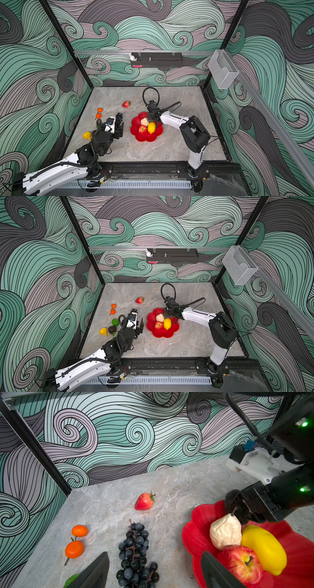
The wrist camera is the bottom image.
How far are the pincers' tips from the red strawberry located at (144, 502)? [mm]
292
